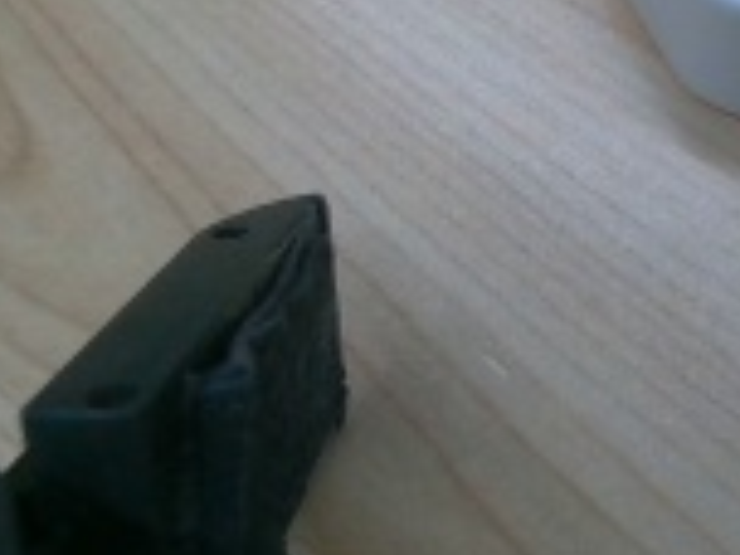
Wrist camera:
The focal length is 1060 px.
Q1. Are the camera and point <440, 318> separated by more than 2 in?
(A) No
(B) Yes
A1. B

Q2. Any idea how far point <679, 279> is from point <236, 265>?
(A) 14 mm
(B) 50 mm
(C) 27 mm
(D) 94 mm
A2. B

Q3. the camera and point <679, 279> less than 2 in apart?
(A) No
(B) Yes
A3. A

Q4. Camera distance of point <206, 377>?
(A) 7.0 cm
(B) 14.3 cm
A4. A

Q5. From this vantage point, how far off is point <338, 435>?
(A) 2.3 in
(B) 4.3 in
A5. B

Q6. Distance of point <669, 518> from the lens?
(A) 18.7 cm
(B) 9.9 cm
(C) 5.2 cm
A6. B

